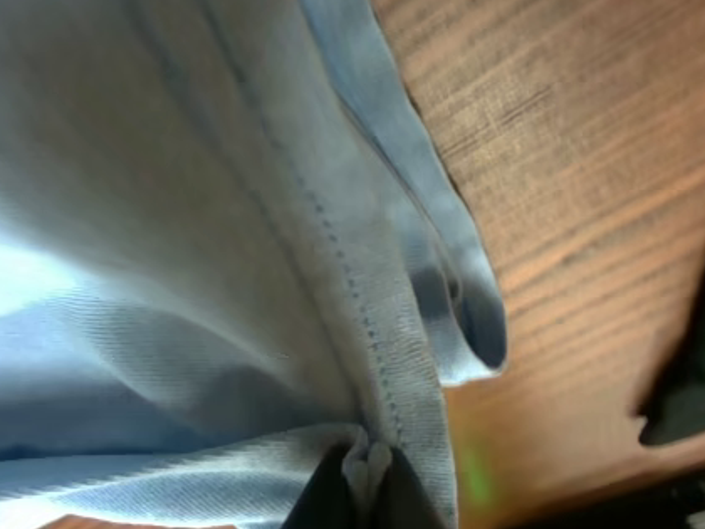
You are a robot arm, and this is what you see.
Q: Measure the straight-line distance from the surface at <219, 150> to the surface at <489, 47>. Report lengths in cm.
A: The surface at <219, 150> and the surface at <489, 47> are 5cm apart.
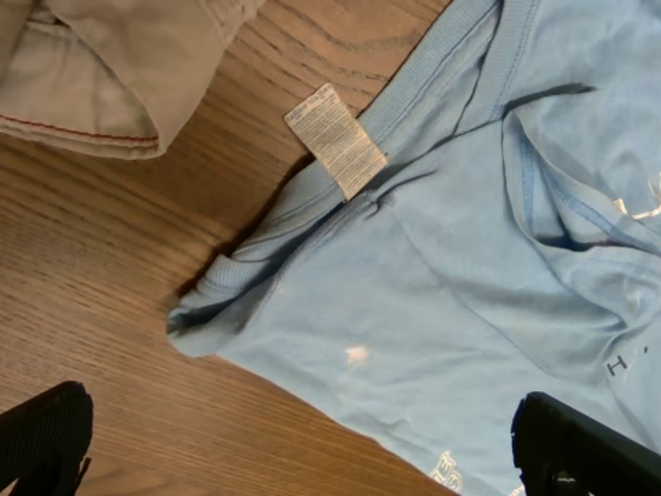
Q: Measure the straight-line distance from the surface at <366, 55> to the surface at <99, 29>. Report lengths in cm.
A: The surface at <366, 55> and the surface at <99, 29> are 11cm apart.
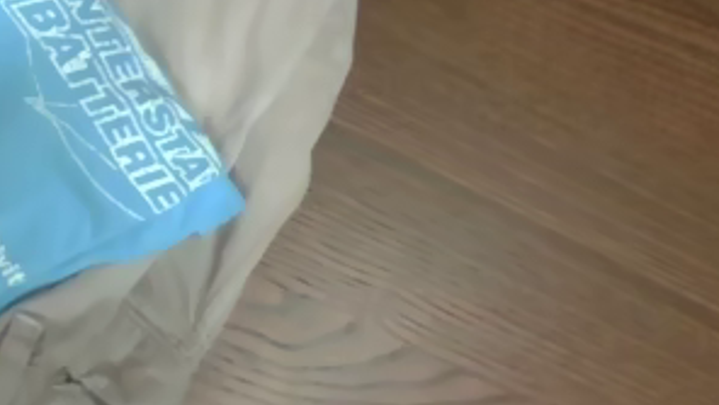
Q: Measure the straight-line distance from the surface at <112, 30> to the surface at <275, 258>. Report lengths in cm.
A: The surface at <112, 30> and the surface at <275, 258> are 14cm apart.
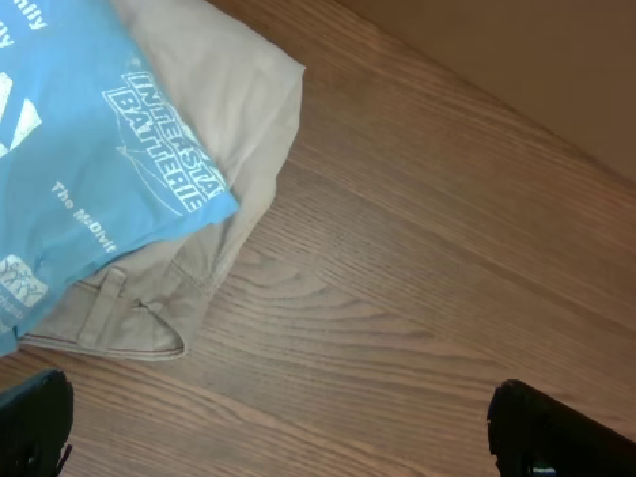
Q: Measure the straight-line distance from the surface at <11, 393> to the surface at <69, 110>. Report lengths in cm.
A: The surface at <11, 393> and the surface at <69, 110> are 22cm apart.
